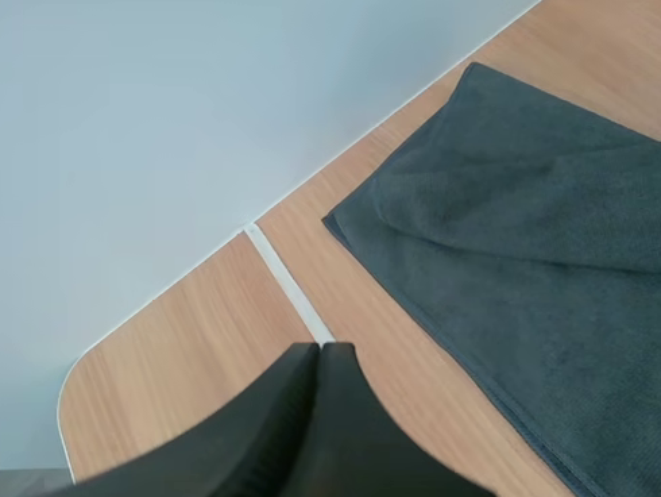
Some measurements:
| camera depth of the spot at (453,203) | 0.385 metres |
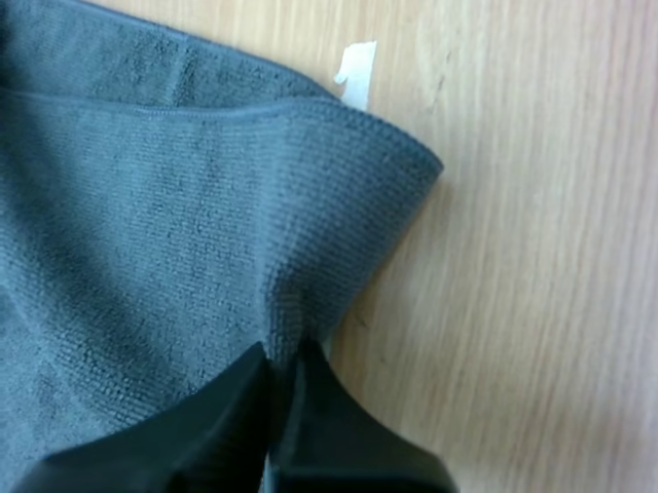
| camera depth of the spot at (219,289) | 0.142 metres |
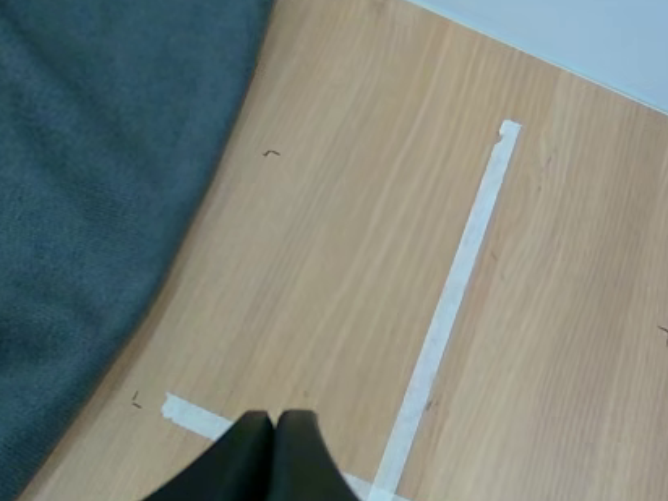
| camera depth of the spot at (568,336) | 0.356 metres |
